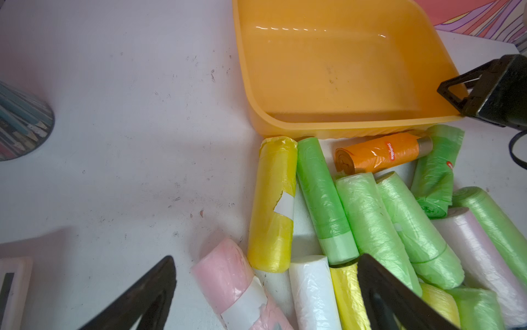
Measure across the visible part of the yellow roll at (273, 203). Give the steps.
Real size ≈ 4.6 cm
Edge pixels: (253, 202), (292, 205)
Size in the image = √((292 - 253)² + (205 - 202)²) = 39 px
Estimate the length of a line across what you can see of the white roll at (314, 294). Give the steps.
Real size ≈ 4.3 cm
Edge pixels: (293, 299), (333, 291)
Size in the image = √((333 - 293)² + (299 - 291)²) = 41 px
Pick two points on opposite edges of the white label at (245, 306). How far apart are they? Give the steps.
Real size ≈ 2.5 cm
Edge pixels: (237, 299), (258, 318)
Size in the image = √((258 - 237)² + (318 - 299)²) = 28 px
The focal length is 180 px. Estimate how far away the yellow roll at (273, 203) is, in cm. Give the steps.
Depth = focal length · real size / size in the image = 180 · 4.6 / 39 = 21.2 cm
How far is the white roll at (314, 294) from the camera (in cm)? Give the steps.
Depth = focal length · real size / size in the image = 180 · 4.3 / 41 = 18.9 cm
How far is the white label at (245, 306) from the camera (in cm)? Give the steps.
Depth = focal length · real size / size in the image = 180 · 2.5 / 28 = 16.1 cm
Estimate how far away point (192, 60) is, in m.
0.298
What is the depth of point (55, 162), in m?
0.217
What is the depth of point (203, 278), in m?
0.175
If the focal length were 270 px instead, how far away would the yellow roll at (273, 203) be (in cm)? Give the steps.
Depth = focal length · real size / size in the image = 270 · 4.6 / 39 = 31.8 cm
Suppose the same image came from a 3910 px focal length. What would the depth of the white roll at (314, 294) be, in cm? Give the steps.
Depth = focal length · real size / size in the image = 3910 · 4.3 / 41 = 410.1 cm
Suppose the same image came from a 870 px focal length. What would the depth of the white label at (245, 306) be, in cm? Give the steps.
Depth = focal length · real size / size in the image = 870 · 2.5 / 28 = 77.7 cm
